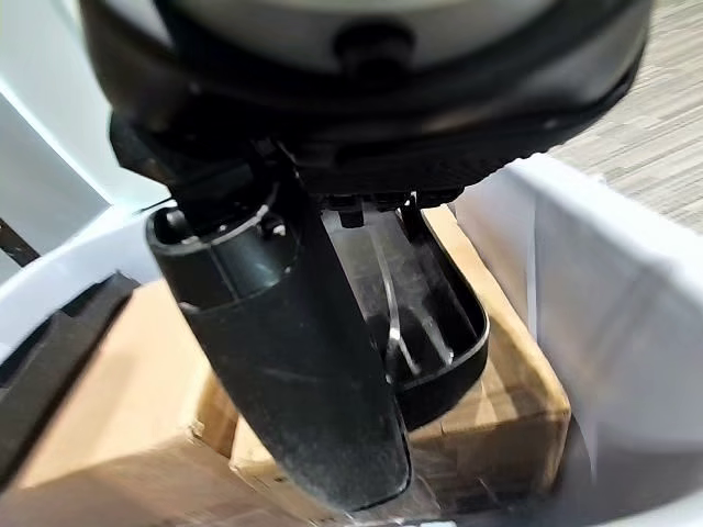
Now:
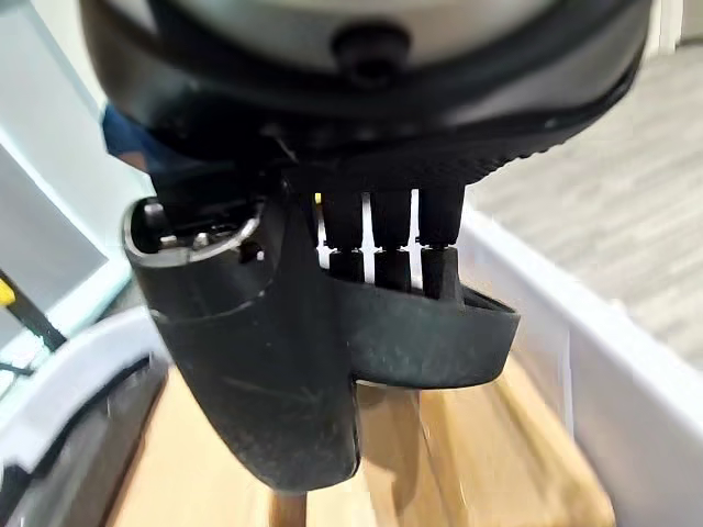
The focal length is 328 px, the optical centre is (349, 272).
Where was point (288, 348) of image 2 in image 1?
on the gripper
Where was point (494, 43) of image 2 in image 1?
on the gripper
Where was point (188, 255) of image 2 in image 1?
moved
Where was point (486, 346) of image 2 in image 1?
on the gripper
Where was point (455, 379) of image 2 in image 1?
on the gripper
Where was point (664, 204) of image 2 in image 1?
[687, 144]
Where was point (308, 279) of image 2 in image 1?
on the gripper
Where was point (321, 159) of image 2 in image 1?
on the gripper
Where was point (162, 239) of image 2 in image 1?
on the gripper
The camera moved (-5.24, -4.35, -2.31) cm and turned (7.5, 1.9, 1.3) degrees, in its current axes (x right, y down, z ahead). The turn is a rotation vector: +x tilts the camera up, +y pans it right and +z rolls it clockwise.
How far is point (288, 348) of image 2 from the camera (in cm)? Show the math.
Same point in image 1: it moves with the camera, so can't triangulate
Estimated depth ≈ 6.6 cm
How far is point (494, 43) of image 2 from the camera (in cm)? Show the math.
Same point in image 1: it moves with the camera, so can't triangulate
Estimated depth ≈ 4.4 cm
